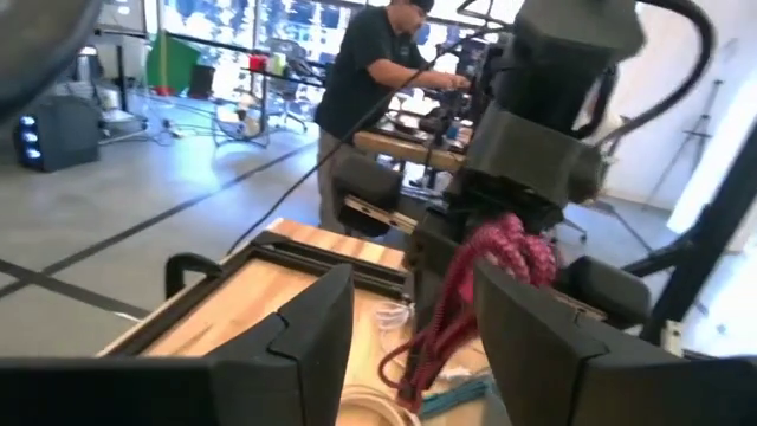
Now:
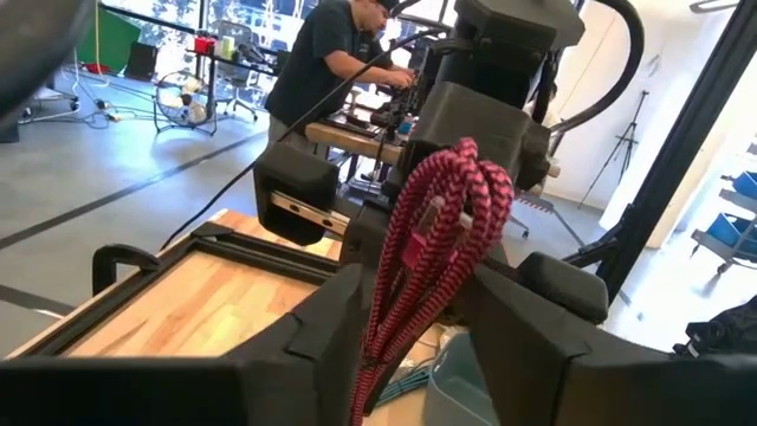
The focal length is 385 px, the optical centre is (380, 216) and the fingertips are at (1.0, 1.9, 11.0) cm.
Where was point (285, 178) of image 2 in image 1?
[356, 185]
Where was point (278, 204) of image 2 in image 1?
[351, 206]
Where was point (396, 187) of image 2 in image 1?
[455, 196]
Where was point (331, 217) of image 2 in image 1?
[396, 218]
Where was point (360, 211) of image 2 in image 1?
[423, 216]
